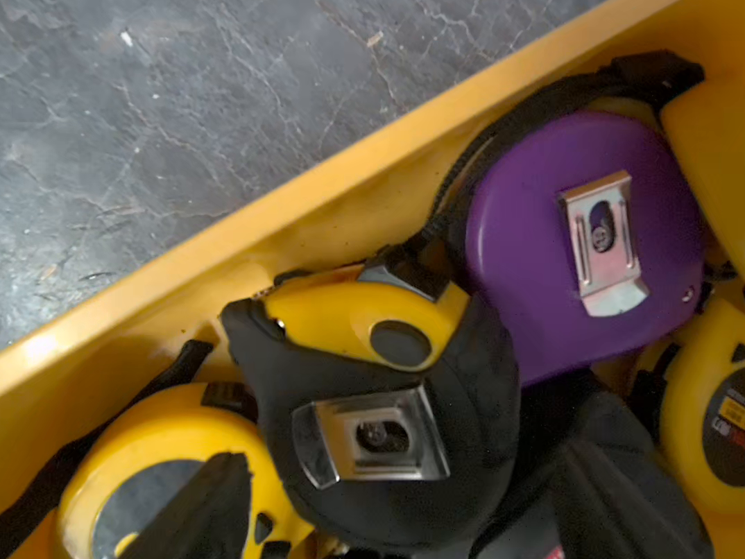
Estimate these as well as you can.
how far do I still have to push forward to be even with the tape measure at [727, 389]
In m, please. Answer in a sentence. The forward offset of the tape measure at [727, 389] from the gripper's fingertips along the gripper's axis is 0.042 m.
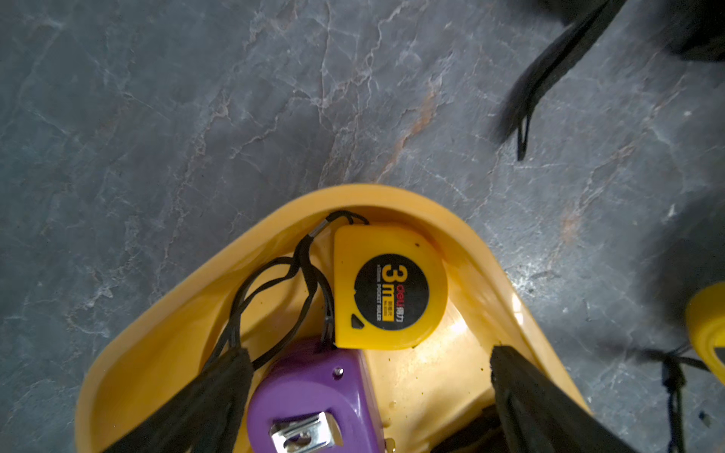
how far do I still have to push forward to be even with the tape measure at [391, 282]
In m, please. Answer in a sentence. The forward offset of the tape measure at [391, 282] from the gripper's fingertips along the gripper's axis is 0.032 m.
